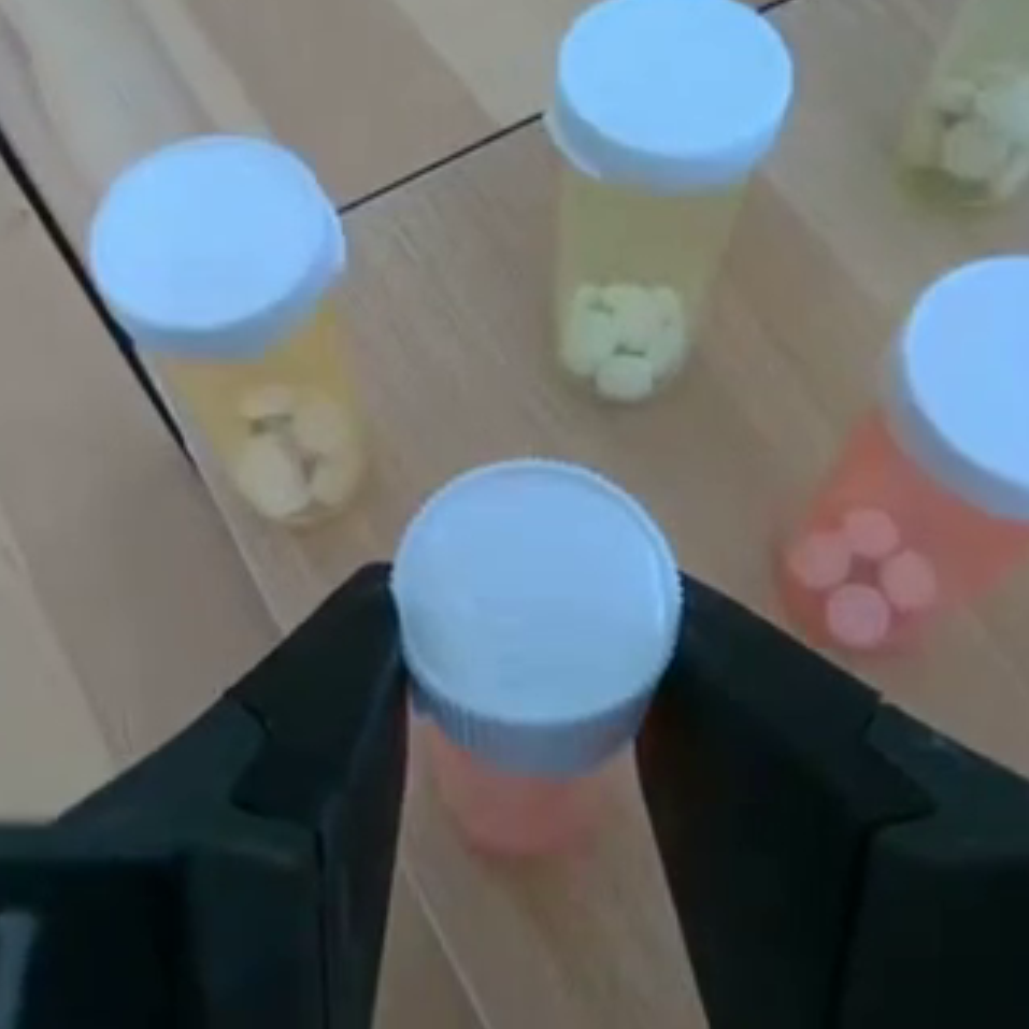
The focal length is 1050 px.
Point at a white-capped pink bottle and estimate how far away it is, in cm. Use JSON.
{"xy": [530, 649], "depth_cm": 8.8}
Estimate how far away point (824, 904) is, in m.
0.065
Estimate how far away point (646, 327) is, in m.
0.153
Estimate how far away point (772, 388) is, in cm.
16.3
